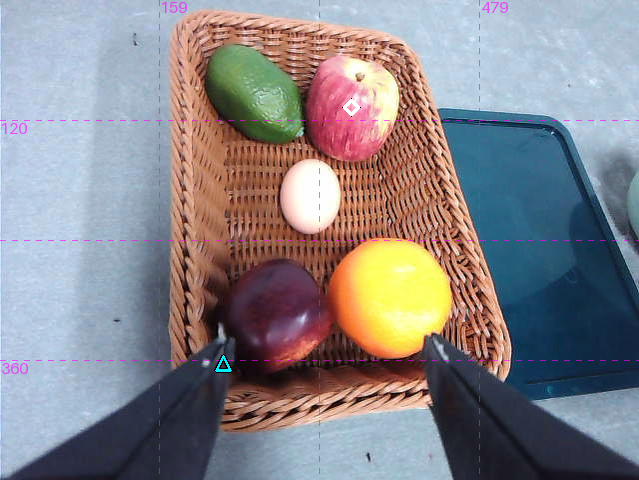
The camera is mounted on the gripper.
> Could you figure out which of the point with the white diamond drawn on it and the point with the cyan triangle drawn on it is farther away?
point with the white diamond drawn on it
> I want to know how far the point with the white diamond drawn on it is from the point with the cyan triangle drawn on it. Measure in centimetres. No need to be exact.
24
